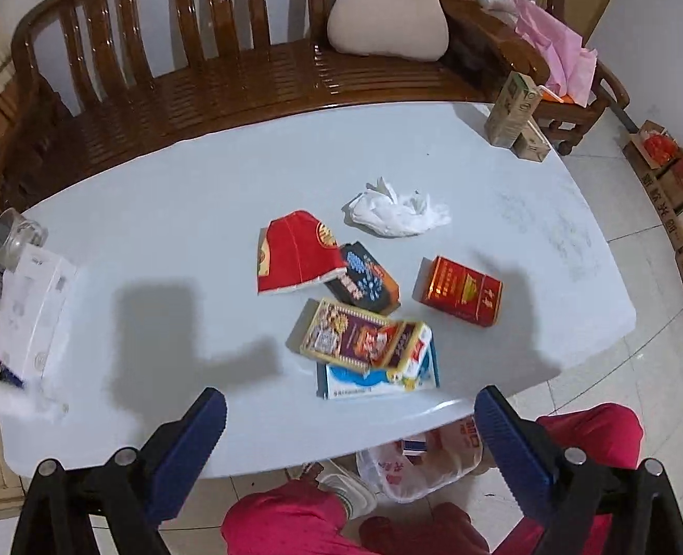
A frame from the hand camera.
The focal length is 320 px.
Operator: Figure out whether the surface at column 85, row 371 or the surface at column 364, row 74 is nearer the camera.
Robot: the surface at column 85, row 371
Operator: Give the pixel coordinates of a dark packet.
Robot: column 365, row 285
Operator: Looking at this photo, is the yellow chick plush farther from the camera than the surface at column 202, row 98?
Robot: No yellow chick plush in view, so I can't say.
Operator: Can you measure the surface at column 381, row 531 to the surface at column 535, row 186 in m?
Robot: 0.818 m
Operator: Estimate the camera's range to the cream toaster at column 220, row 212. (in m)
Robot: There isn't a cream toaster in this view.
